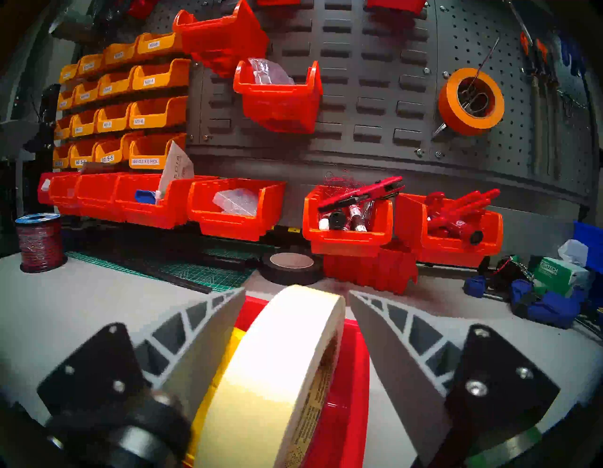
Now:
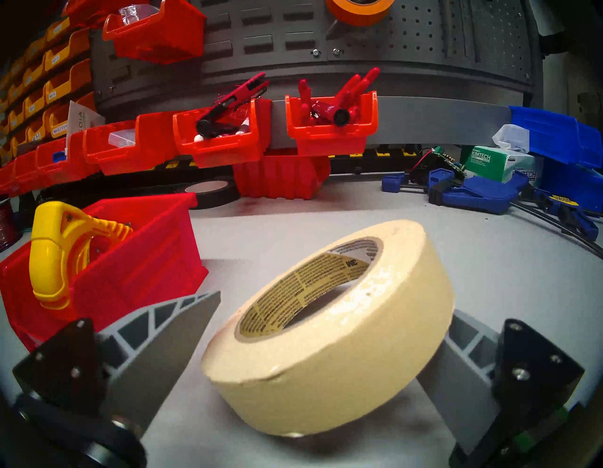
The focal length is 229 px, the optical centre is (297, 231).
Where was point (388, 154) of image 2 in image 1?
hidden
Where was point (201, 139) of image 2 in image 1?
[327, 227]
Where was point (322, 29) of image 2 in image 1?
[429, 130]
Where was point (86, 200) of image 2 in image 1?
[144, 239]
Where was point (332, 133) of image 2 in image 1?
[462, 248]
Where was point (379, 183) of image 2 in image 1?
[459, 283]
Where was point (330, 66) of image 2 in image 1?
[431, 167]
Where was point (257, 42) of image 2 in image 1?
[368, 132]
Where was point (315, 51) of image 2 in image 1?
[419, 150]
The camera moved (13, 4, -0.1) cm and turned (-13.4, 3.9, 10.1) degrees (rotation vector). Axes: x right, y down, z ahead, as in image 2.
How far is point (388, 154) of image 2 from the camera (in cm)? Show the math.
Same point in image 1: hidden, so can't triangulate
Depth ≈ 51.0 cm
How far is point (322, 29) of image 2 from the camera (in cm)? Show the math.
Same point in image 1: (429, 130)
Lens distortion: too large to triangulate
Depth ≈ 34.6 cm
